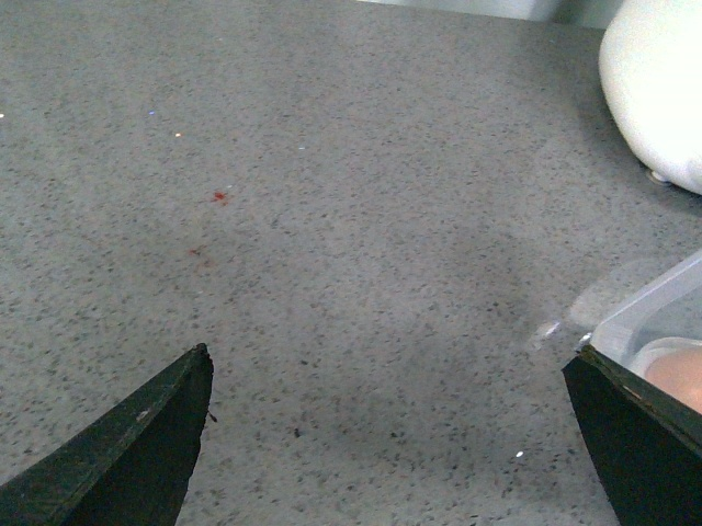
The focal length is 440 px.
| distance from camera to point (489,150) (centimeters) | 32.0 |
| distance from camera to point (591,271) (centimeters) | 25.8 |
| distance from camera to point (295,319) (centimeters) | 23.0 |
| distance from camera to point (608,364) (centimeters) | 9.0 |
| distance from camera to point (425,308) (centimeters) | 23.8 |
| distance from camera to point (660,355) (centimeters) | 18.0 |
